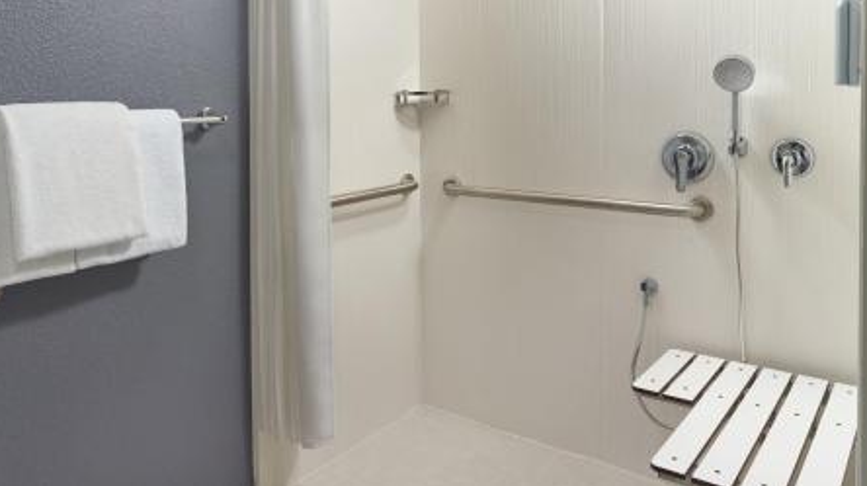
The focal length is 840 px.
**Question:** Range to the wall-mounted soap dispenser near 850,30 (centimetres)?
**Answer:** I'd say 178.2 centimetres.

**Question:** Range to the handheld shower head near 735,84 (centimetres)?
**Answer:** I'd say 214.7 centimetres.

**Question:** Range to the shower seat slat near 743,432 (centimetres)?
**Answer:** I'd say 184.3 centimetres.

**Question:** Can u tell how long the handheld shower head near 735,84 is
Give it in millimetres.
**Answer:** Around 251 millimetres, longest side.

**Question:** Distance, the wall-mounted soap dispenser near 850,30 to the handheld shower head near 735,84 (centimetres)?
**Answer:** About 38.5 centimetres apart.

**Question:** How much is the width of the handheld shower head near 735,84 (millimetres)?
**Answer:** About 90 millimetres.

